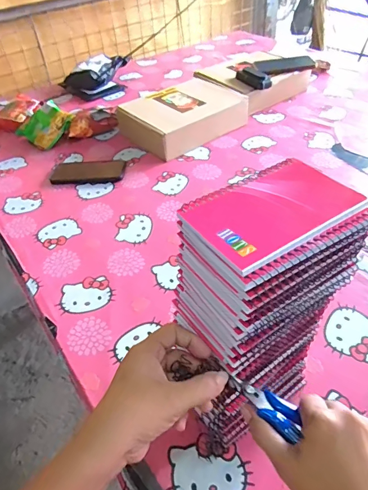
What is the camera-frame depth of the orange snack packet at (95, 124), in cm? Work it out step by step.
Edges: (69, 125), (117, 123)
Actual size across the view ≈ 12.5 cm
Size in pixels = √((117 - 69)² + (125 - 123)²) = 48 px
Focal length ≈ 390 px
Depth = focal length · actual size / size in pixels = 390 · 12.5 / 48 = 101.6 cm
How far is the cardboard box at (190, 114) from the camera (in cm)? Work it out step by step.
Edges: (128, 139), (246, 96)
Actual size across the view ≈ 31.7 cm
Size in pixels = √((246 - 128)² + (139 - 96)²) = 126 px
Depth = focal length · actual size / size in pixels = 390 · 31.7 / 126 = 98.1 cm
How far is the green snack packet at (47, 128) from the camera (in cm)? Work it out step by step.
Edges: (59, 107), (31, 143)
Actual size across the view ≈ 11.8 cm
Size in pixels = √((59 - 31)² + (143 - 107)²) = 46 px
Depth = focal length · actual size / size in pixels = 390 · 11.8 / 46 = 100.0 cm
